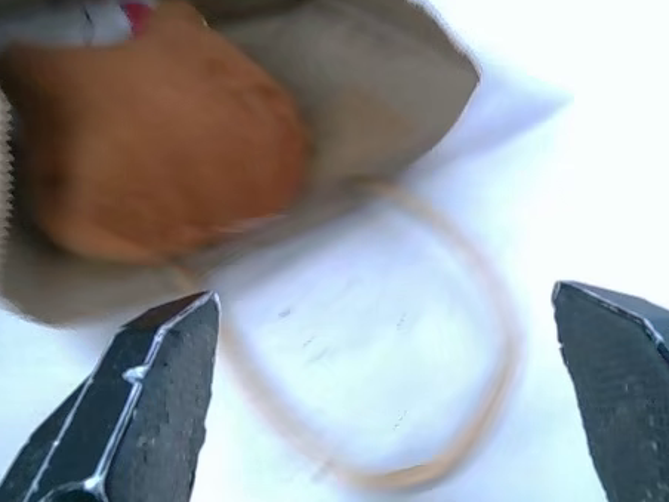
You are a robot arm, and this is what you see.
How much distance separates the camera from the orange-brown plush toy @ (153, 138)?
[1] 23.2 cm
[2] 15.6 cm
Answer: [2] 15.6 cm
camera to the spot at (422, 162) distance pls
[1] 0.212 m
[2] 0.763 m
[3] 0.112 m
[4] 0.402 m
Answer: [1] 0.212 m
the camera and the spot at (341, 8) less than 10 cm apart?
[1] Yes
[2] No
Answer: [2] No
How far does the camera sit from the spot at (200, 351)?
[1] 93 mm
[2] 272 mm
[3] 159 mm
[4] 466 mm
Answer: [1] 93 mm
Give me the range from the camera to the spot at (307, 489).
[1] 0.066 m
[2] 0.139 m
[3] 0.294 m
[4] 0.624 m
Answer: [2] 0.139 m
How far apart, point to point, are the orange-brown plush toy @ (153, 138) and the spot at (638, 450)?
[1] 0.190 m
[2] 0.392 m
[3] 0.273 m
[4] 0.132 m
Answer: [4] 0.132 m
